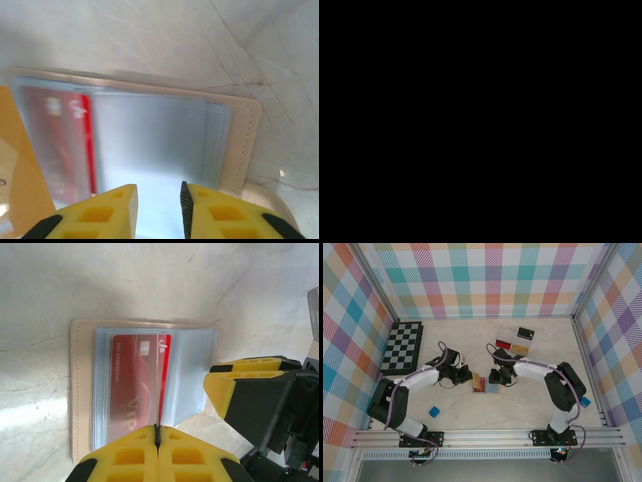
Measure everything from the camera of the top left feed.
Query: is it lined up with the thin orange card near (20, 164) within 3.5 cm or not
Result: No.
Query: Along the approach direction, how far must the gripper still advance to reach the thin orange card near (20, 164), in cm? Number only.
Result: 1.4
